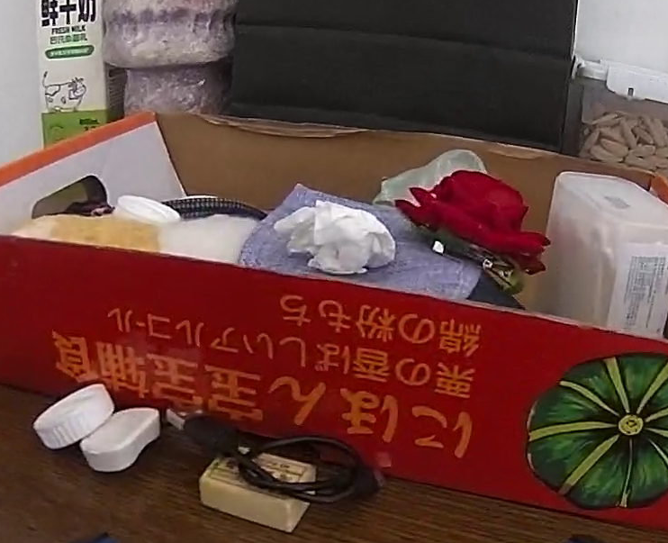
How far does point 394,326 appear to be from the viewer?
191 mm

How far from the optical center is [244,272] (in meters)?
0.197

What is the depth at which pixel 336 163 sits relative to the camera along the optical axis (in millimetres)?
418

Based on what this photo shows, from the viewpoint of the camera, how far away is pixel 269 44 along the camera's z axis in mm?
499

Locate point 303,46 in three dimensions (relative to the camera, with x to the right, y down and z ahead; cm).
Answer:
(-2.3, -17.2, 49.1)

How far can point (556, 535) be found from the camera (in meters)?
0.193

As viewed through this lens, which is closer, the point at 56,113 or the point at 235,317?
the point at 235,317

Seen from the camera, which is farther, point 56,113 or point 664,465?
point 56,113

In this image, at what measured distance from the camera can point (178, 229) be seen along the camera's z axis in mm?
271

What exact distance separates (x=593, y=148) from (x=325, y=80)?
0.662 ft

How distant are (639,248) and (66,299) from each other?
20.8 cm

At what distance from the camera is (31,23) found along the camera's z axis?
696mm

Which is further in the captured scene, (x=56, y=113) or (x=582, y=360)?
(x=56, y=113)

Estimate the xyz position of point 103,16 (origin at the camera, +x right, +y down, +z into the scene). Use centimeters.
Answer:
(-20.0, -23.0, 53.6)

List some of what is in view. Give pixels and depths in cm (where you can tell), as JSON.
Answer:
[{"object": "white tub", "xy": [611, 252], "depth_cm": 23.4}, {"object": "red cardboard box", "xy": [341, 360], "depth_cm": 20.1}, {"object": "blue cloth", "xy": [341, 261]}, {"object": "coiled black cable", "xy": [296, 460]}, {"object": "small cream block", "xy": [251, 496], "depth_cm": 19.2}]

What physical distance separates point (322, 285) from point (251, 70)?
0.364 metres

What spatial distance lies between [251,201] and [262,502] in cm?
28.0

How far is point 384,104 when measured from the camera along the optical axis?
48.7 cm
